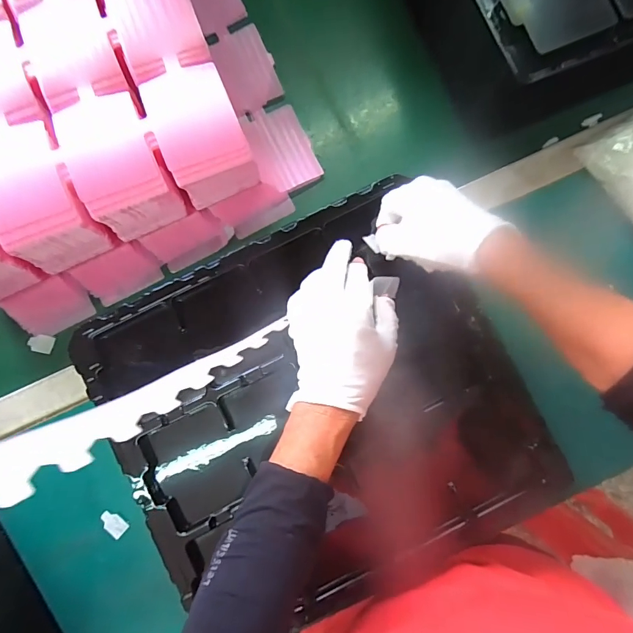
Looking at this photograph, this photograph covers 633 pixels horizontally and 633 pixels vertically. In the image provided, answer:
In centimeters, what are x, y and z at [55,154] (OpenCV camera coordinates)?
(-23.3, -14.4, 34.7)

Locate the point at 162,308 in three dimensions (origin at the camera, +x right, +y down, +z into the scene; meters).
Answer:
(-0.146, -0.007, 0.369)

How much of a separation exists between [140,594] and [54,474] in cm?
15.4

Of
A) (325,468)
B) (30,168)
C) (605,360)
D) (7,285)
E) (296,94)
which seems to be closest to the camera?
(605,360)

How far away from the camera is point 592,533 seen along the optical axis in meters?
0.721

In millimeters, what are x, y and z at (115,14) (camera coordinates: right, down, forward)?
(-189, -283, 365)

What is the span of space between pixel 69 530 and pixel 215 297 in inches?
10.54

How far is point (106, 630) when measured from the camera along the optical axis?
1.274 ft

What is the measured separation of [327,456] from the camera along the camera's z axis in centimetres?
30.6

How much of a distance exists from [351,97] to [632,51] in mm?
541

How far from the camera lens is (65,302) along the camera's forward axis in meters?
0.415

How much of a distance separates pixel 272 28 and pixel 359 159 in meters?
0.178

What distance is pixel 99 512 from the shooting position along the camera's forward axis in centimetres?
39.0

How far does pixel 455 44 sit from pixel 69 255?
46.1 centimetres

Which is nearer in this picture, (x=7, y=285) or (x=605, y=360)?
(x=605, y=360)

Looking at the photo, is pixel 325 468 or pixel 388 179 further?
pixel 388 179

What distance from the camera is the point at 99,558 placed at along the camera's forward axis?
0.386 metres

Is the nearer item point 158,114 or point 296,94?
point 158,114

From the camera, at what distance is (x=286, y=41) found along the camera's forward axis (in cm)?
44.1

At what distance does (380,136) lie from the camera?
0.442 m

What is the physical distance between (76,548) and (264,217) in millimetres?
385

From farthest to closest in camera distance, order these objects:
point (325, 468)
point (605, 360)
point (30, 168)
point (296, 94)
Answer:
1. point (296, 94)
2. point (30, 168)
3. point (325, 468)
4. point (605, 360)

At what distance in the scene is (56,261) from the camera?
0.390 meters
